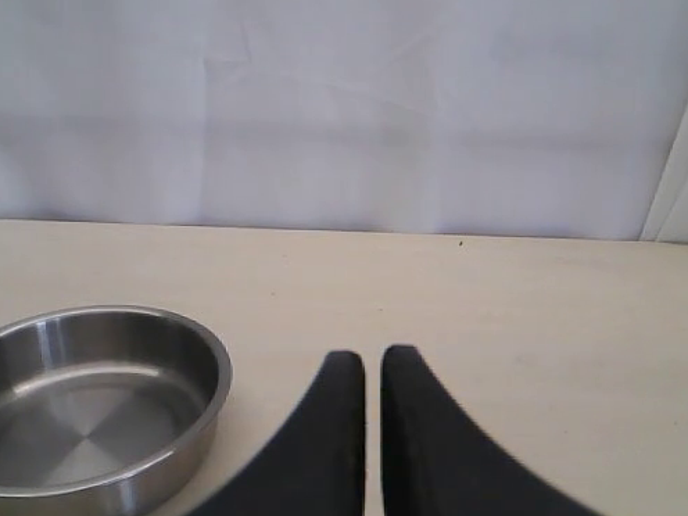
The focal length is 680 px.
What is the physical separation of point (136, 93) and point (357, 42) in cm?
22.3

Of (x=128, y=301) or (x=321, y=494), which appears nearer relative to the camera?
(x=321, y=494)

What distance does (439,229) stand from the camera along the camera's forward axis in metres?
0.747

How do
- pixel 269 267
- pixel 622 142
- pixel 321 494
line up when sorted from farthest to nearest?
1. pixel 622 142
2. pixel 269 267
3. pixel 321 494

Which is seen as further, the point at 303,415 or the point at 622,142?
the point at 622,142

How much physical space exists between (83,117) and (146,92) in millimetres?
70

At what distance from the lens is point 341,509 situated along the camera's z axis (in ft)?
0.222

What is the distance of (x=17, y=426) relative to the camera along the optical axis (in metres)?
0.439

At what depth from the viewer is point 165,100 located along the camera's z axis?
67.9 centimetres

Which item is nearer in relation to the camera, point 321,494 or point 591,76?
point 321,494

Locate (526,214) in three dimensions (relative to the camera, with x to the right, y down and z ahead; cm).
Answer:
(19.7, -4.7, 73.8)

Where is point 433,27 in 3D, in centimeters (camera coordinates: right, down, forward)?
(8.5, -22.0, 64.8)

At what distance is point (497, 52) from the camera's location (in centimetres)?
65.9

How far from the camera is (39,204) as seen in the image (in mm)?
730

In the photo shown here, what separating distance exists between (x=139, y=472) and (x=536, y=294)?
15.80 inches

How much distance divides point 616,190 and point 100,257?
0.530 m

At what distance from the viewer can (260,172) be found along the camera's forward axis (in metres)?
0.715

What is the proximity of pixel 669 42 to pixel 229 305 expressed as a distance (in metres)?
0.483

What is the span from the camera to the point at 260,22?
0.645 metres

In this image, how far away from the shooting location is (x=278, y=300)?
1.960ft

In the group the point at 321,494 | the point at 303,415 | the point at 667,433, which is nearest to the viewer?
the point at 321,494

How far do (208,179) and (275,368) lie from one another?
0.282 m

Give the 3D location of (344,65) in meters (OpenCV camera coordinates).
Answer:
(0.001, -0.188, 0.664)
